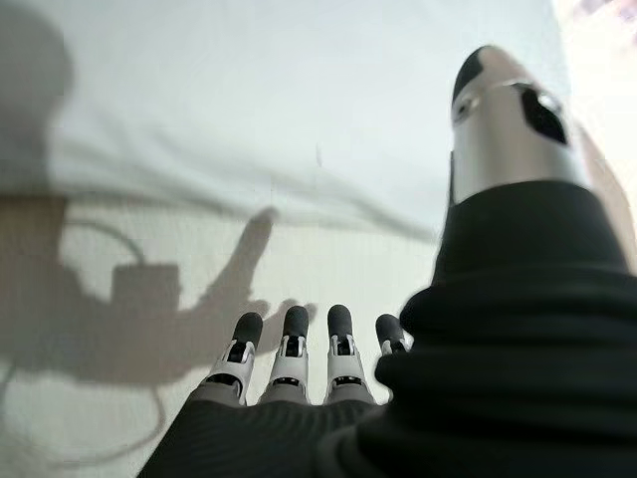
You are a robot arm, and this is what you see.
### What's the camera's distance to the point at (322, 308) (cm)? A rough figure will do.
Estimated at 21 centimetres.

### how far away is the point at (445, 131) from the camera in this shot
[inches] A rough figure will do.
Maybe 9 inches.

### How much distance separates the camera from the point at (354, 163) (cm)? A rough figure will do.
Around 21 centimetres.

